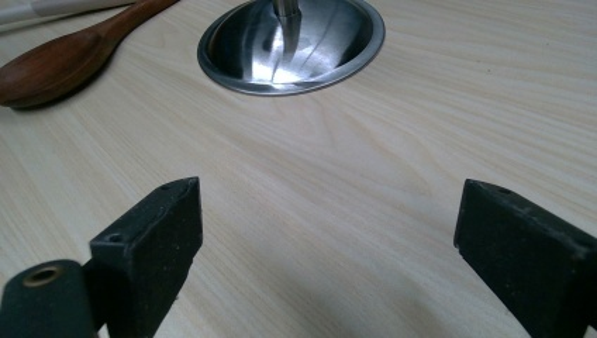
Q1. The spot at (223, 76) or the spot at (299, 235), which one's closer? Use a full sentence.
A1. Between the spot at (299, 235) and the spot at (223, 76), the one closer to the camera is the spot at (299, 235).

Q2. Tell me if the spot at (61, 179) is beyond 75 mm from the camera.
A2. Yes

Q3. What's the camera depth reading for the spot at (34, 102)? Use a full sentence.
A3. The spot at (34, 102) is at a depth of 217 mm.

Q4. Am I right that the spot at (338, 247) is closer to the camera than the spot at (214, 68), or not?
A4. Yes

